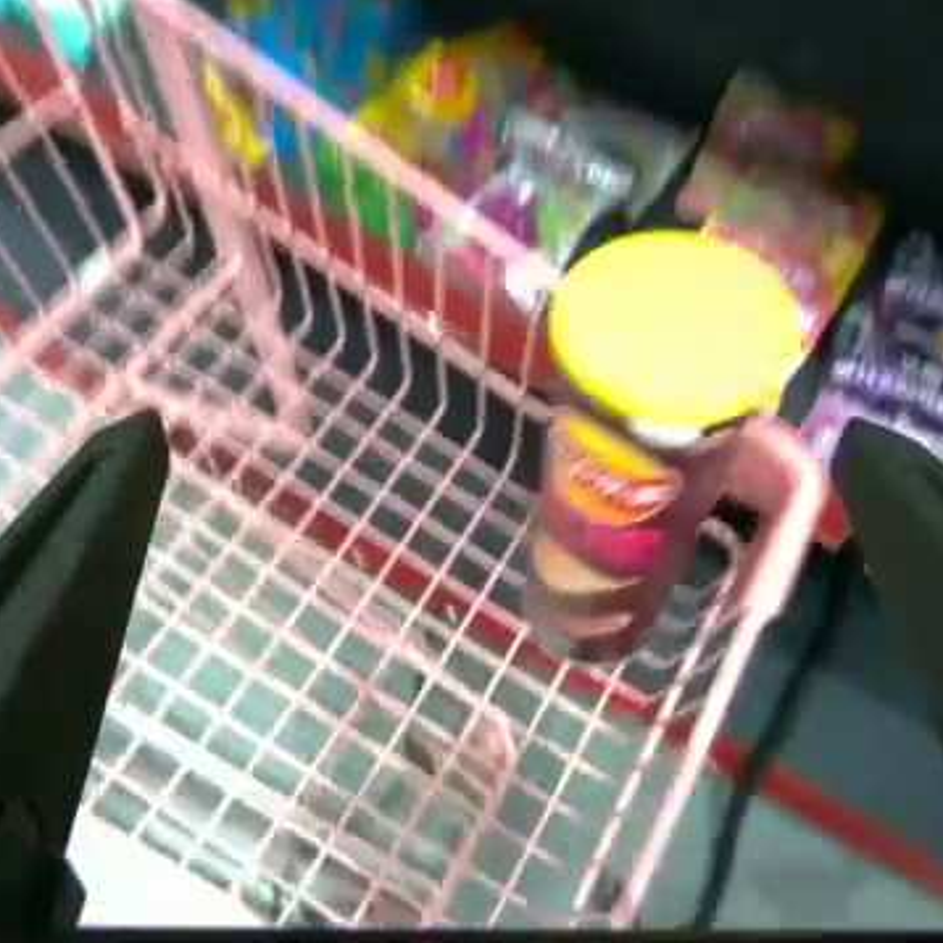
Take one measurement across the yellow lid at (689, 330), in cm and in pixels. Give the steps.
True size ≈ 7.3 cm
Opposite edges: (551, 303), (799, 353)
Size in the image = √((799 - 551)² + (353 - 303)²) = 253 px
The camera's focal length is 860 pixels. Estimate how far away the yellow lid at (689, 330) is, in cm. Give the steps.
Distance = focal length · true size / size in the image = 860 · 7.3 / 253 = 24.8 cm
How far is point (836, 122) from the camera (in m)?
0.683
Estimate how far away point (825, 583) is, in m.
0.978
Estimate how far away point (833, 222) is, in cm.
67.5
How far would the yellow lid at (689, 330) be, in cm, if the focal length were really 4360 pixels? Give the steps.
Distance = focal length · true size / size in the image = 4360 · 7.3 / 253 = 125.8 cm
